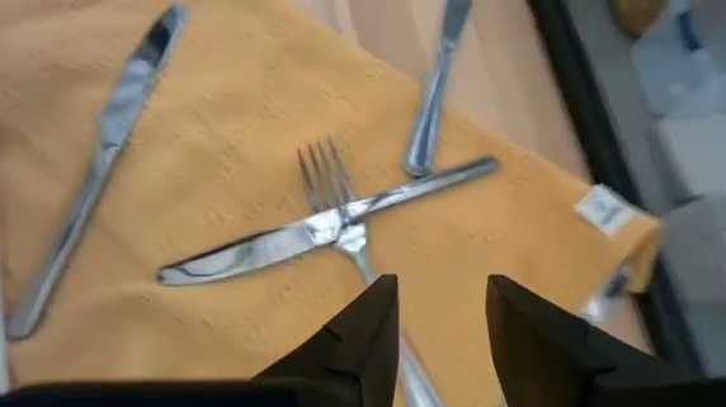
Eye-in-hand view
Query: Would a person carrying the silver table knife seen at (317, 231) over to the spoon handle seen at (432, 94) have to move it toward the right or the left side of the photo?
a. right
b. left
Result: a
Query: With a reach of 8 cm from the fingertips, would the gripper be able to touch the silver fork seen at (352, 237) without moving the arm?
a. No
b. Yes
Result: a
